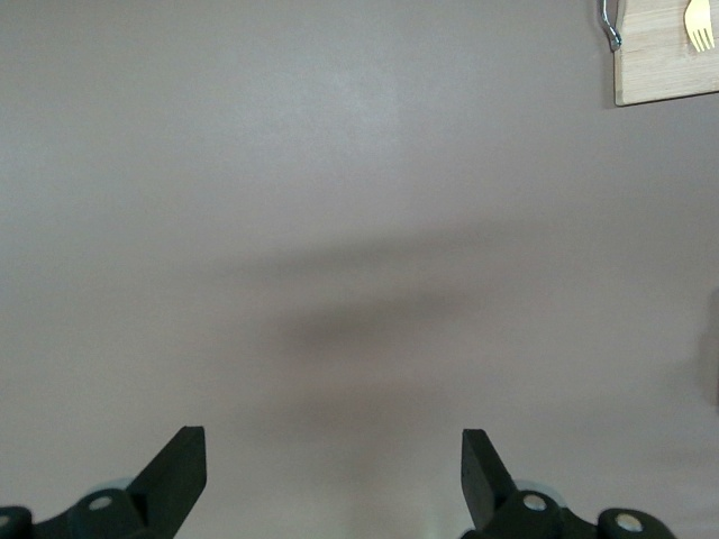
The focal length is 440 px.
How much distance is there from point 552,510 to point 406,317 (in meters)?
0.46

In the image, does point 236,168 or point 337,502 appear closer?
point 236,168

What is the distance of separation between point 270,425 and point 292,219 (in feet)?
0.94

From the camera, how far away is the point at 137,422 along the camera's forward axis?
597mm

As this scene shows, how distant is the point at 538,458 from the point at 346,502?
286 millimetres

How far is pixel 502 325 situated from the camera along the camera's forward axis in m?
0.57

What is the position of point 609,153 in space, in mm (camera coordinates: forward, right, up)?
(515, 294, 144)

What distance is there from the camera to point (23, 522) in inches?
3.78

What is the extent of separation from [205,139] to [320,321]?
260 millimetres

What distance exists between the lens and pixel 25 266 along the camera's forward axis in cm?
53.9

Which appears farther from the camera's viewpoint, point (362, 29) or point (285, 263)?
point (285, 263)

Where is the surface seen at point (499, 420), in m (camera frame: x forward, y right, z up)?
(0.605, 0.190, -0.204)

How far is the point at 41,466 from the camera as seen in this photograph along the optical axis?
612 mm

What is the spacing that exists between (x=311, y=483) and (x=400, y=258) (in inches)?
13.91

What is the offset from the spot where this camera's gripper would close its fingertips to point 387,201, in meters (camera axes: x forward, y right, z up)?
(0.361, 0.039, 0.150)

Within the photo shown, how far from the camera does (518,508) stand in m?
0.10

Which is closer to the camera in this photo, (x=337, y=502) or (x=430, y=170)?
(x=430, y=170)

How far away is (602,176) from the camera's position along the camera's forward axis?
52.2 centimetres

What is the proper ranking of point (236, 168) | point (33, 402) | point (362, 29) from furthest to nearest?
1. point (33, 402)
2. point (236, 168)
3. point (362, 29)

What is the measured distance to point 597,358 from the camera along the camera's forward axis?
583 millimetres

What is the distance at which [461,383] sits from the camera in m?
0.59

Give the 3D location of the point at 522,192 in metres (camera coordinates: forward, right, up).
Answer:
(0.525, 0.194, 0.099)

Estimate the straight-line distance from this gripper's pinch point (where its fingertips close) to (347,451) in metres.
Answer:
0.49

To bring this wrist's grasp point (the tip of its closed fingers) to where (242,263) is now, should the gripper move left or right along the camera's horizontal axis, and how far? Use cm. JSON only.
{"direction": "left", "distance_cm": 14.0}

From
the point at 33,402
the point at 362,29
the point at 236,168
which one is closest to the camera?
the point at 362,29

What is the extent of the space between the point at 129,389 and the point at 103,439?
91mm

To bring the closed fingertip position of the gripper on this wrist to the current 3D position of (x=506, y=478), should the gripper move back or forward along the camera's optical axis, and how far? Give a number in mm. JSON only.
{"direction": "back", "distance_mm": 47}
